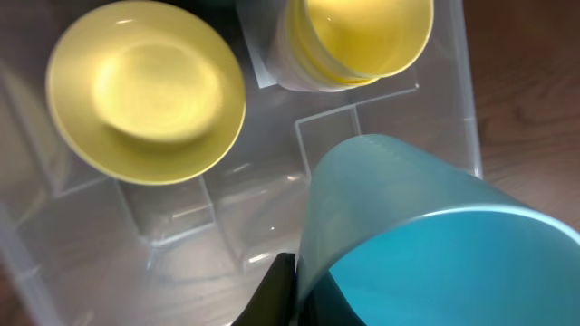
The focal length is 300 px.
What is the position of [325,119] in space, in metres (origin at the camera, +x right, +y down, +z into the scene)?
(0.035, -0.046, 0.314)

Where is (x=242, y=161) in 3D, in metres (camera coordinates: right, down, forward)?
(-0.049, -0.002, 0.291)

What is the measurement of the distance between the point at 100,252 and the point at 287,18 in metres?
0.251

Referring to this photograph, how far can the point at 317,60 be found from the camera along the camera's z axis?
17.2cm

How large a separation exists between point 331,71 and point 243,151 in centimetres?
14.3

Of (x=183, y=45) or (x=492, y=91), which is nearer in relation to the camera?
(x=183, y=45)

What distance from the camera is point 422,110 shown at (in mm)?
357

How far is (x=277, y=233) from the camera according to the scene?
0.315 m

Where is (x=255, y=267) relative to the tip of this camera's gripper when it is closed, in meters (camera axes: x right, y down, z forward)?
(-0.039, 0.077, 0.217)

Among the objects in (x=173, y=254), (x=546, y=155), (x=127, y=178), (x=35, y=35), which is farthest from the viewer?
(x=546, y=155)

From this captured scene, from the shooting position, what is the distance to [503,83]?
15.65 inches

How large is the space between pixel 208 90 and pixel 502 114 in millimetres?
395

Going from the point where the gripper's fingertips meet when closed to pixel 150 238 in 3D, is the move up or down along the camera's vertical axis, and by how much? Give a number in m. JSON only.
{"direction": "down", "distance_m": 0.036}

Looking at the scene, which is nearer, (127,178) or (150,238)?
(127,178)

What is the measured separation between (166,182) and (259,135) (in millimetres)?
112

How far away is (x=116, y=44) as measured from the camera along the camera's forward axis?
0.212 m

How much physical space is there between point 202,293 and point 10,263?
159 mm

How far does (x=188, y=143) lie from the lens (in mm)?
247

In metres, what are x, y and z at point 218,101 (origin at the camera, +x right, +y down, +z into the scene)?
(-0.062, -0.052, 0.249)

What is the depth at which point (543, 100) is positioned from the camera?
0.431m

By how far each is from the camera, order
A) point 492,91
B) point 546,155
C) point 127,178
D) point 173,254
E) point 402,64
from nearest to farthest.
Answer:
point 402,64, point 127,178, point 173,254, point 492,91, point 546,155

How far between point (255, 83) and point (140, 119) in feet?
0.351

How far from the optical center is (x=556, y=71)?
431mm

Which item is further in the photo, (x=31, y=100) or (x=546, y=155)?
(x=546, y=155)

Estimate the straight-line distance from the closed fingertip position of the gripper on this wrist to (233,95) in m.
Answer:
0.164

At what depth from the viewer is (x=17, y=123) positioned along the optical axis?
22.7cm

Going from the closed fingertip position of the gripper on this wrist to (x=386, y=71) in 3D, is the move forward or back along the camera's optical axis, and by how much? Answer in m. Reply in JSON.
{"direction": "forward", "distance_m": 0.084}
